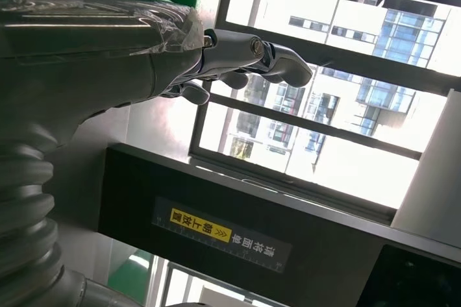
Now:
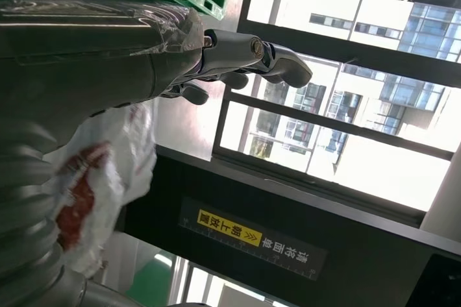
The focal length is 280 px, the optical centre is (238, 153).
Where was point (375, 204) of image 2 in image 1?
[351, 203]
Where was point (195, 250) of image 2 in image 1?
[169, 248]
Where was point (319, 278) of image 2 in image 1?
[285, 271]
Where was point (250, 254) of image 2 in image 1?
[220, 249]
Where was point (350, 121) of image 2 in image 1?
[328, 122]
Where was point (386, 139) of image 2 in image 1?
[362, 140]
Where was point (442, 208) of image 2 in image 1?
[411, 207]
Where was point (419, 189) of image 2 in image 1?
[390, 188]
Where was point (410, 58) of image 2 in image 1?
[383, 62]
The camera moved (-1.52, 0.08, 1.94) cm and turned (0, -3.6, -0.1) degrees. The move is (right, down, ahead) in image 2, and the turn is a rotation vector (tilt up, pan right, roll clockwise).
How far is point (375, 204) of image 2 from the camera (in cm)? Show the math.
Same point in image 1: (351, 203)
Lens distortion: small
With the camera's turn undone = (351, 203) rotated by (0, 3.6, 0.1) degrees = (372, 205)
Parallax in x = 372 - 375 = -3 px, too small to triangulate
Depth by eye ≈ 204.3 cm
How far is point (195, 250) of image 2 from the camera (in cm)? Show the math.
Same point in image 1: (169, 248)
Lens distortion: small
With the camera's turn undone = (169, 248) rotated by (0, 3.6, 0.1) degrees = (187, 247)
Parallax in x = 187 - 195 = -8 px, too small to triangulate
Depth by eye ≈ 37.7 cm
